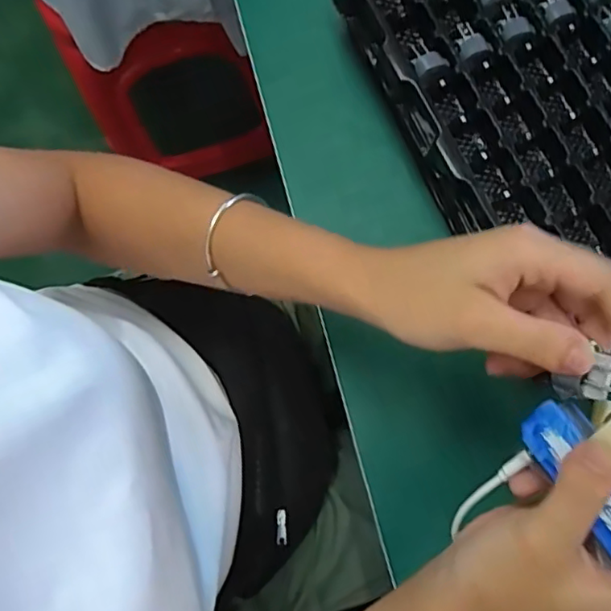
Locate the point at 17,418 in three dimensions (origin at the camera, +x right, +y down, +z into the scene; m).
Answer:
(-0.106, 0.041, 0.232)

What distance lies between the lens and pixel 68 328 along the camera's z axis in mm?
275

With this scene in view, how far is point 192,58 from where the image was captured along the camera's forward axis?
0.887 metres

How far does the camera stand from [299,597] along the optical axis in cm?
55.1

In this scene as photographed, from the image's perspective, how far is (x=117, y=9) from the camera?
2.240ft

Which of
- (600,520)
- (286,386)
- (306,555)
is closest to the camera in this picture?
(600,520)

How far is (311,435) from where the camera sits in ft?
2.082

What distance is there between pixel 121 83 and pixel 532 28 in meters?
0.691

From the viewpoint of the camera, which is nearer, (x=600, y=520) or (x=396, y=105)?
(x=600, y=520)

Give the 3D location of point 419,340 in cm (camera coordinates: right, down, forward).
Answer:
(5.5, 1.6, 26.3)

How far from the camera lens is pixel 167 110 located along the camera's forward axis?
96.7 centimetres

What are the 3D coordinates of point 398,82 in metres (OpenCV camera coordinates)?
(0.071, -0.167, 0.414)

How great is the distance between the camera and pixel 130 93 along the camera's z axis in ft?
3.051

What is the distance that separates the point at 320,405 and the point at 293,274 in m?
0.356

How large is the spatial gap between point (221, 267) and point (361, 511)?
31.3 centimetres

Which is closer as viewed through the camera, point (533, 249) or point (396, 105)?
point (533, 249)

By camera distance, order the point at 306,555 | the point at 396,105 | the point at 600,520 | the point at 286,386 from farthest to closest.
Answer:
the point at 286,386, the point at 306,555, the point at 396,105, the point at 600,520

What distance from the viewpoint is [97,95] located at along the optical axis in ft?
3.012

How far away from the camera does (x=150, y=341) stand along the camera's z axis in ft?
1.408

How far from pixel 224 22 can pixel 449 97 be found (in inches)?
16.34

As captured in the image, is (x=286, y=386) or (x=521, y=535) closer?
(x=521, y=535)

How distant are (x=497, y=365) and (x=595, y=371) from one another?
0.054 meters

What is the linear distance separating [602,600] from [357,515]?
32.7 centimetres
